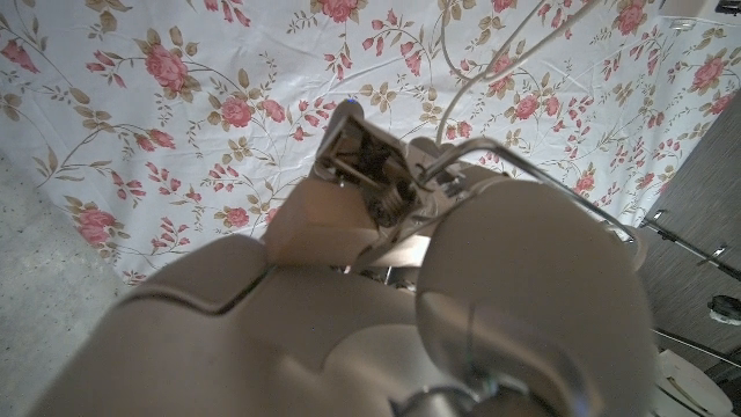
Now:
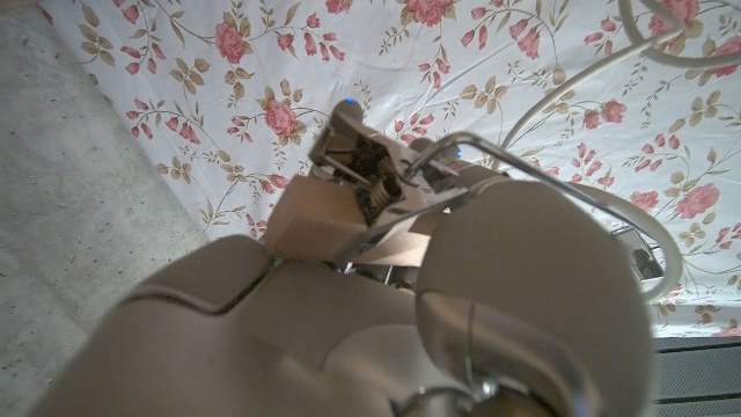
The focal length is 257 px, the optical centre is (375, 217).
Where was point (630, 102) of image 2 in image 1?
[474, 125]
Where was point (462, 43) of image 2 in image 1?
[363, 46]
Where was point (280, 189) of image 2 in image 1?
[163, 147]
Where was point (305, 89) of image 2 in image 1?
[201, 45]
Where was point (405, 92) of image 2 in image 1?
[311, 75]
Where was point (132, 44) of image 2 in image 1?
out of view
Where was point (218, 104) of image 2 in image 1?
[73, 30]
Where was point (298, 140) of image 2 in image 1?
[189, 97]
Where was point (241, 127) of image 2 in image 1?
[109, 67]
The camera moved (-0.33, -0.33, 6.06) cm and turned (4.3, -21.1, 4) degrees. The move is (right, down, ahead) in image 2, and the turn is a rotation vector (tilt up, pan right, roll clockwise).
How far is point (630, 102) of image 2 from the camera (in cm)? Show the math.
In image 1: (474, 125)
Lens distortion: small, but non-square pixels can throw off triangulation
Depth by eye ≈ 40.4 cm
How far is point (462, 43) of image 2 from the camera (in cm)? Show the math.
In image 1: (363, 46)
Lens distortion: small, but non-square pixels can throw off triangulation
Depth by eye ≈ 38.3 cm
